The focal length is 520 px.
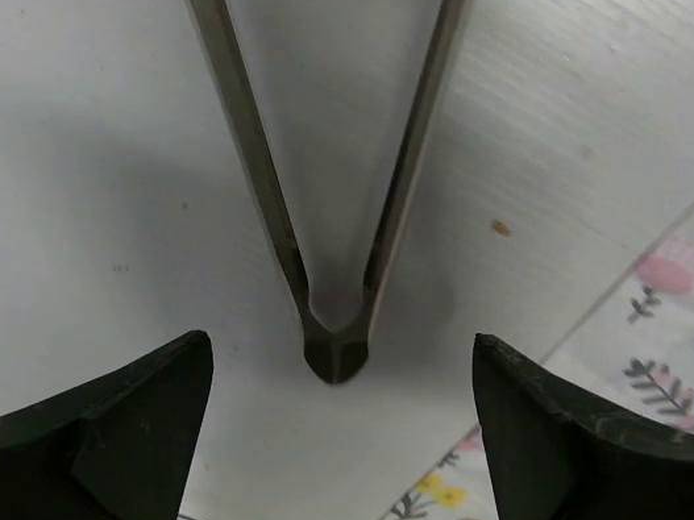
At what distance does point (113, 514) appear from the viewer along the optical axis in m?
0.091

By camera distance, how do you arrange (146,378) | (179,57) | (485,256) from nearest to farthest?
(146,378) → (179,57) → (485,256)

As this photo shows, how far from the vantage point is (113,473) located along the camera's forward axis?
0.300ft

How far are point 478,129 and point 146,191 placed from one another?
0.097 meters

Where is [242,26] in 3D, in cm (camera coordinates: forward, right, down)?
(12.8, -2.5, -5.6)

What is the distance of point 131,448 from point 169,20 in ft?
0.327

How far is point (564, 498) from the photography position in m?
0.078

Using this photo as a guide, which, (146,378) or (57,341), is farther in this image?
(57,341)

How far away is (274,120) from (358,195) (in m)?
0.031

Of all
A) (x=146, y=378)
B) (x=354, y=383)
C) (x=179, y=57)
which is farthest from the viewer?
(x=354, y=383)

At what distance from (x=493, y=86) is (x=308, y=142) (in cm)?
4.9

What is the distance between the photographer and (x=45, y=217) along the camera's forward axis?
0.165 metres

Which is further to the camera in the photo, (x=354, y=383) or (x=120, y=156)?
(x=354, y=383)

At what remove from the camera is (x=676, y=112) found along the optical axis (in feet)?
0.414

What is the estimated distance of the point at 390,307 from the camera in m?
0.168

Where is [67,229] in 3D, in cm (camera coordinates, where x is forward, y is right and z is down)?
(16.6, -8.9, -1.0)

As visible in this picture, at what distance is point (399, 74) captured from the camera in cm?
13.0

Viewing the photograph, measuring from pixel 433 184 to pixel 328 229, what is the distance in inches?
1.33

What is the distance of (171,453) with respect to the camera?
0.118 metres

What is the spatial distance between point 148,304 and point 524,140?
0.433 ft

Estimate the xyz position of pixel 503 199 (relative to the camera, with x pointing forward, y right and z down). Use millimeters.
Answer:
(144, 44, -17)

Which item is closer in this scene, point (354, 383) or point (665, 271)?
point (665, 271)

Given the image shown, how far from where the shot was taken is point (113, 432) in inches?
3.60
